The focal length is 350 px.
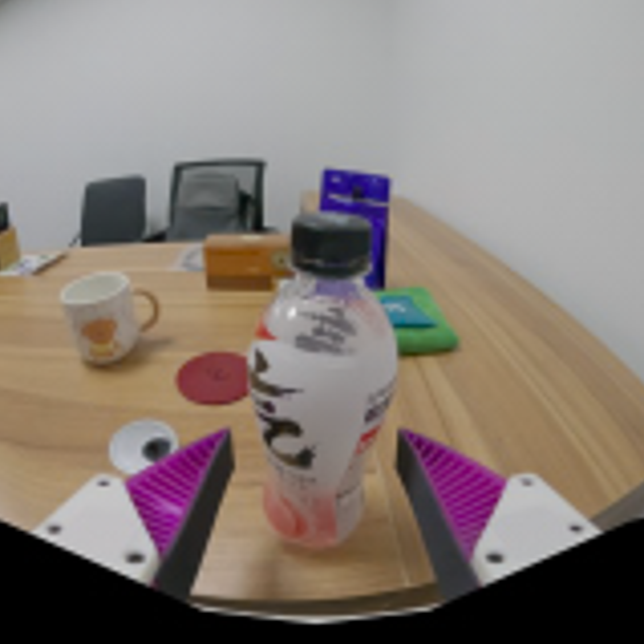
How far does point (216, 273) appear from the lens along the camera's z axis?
55.4 cm

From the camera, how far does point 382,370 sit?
0.456 feet

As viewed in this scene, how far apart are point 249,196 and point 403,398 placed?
4.016ft

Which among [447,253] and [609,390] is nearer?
[609,390]

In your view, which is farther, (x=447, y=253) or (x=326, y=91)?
(x=326, y=91)

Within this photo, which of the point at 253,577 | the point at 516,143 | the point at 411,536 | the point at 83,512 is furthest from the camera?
the point at 516,143

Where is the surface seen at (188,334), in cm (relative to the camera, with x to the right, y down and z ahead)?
(-17.6, 1.7, 44.5)

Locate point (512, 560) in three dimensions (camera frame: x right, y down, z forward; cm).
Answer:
(4.5, 5.8, 6.0)

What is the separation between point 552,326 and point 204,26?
6.537ft

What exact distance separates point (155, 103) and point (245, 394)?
1807 mm

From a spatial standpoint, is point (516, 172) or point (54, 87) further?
point (54, 87)

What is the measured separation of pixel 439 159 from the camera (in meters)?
1.124

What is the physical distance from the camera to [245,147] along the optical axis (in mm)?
1628

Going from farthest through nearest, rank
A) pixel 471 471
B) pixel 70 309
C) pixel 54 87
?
pixel 54 87 → pixel 70 309 → pixel 471 471

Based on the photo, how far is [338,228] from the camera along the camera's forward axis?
11.9cm

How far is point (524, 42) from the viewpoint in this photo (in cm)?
53.8

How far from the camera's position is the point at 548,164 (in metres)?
0.600

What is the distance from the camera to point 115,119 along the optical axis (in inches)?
56.28

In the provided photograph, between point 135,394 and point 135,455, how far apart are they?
86 mm

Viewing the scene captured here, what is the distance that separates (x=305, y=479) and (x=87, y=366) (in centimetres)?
34.5

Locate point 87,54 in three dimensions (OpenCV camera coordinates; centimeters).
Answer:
(-133.4, -148.8, 118.4)

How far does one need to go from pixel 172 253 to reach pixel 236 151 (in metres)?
1.156

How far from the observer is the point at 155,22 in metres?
1.197
